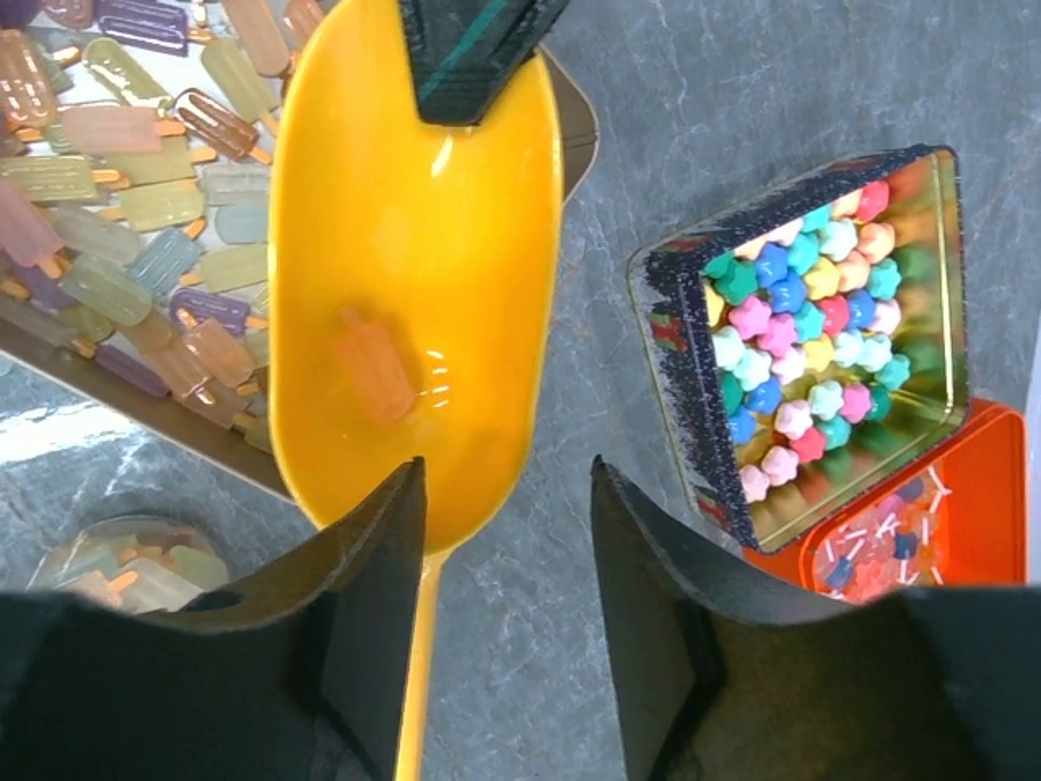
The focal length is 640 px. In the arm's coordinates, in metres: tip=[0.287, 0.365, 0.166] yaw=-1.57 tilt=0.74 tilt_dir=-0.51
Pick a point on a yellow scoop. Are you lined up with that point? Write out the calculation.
Yellow scoop: at (420, 226)
Where the gripper would land if lowered vertically: (509, 481)
Gap right in the picture ~ -0.013 m
Gap up in the picture ~ 0.058 m
Picture right, in the arm's axes = (cos(yaw), sin(yaw)) = (cos(-1.57), sin(-1.57)) = (0.001, -1.000)
Picture up, in the arm's axes = (-sin(yaw), cos(yaw)) = (1.000, 0.001)
Move = gap right * picture right + gap up * picture up = -0.013 * (0.001, -1.000) + 0.058 * (1.000, 0.001) = (0.058, 0.013) m
Goal = tip + move = (0.287, 0.365) + (0.058, 0.013) = (0.345, 0.378) m
Distance to move = sqrt(0.058**2 + 0.013**2) = 0.059 m
Lined up (within 0.02 m)? 0.059 >= 0.02, so no
